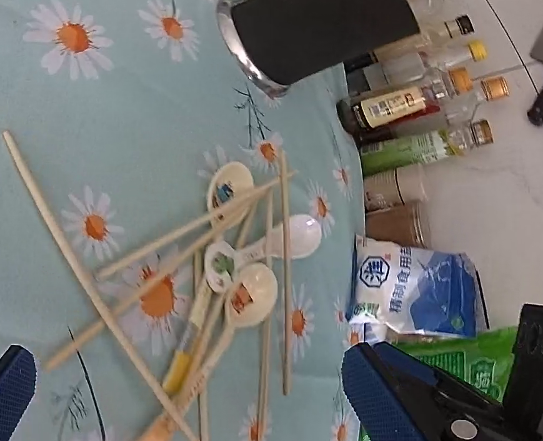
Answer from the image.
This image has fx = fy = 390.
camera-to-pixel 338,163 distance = 19 inches
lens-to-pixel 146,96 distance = 9 inches
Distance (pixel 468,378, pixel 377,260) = 7 inches
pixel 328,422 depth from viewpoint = 14 inches
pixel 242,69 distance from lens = 13 inches
